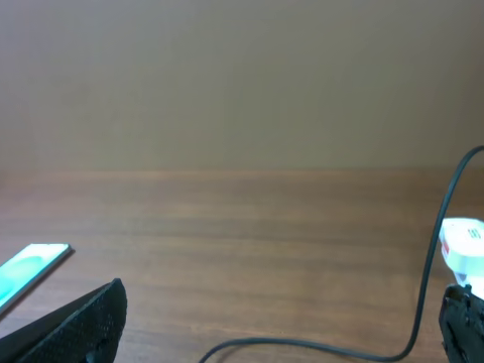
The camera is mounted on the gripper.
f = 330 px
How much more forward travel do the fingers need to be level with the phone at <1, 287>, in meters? roughly 0.218 m
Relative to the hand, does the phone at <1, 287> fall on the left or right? left
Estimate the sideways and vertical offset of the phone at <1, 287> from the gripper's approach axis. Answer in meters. left 0.332 m, down 0.200 m
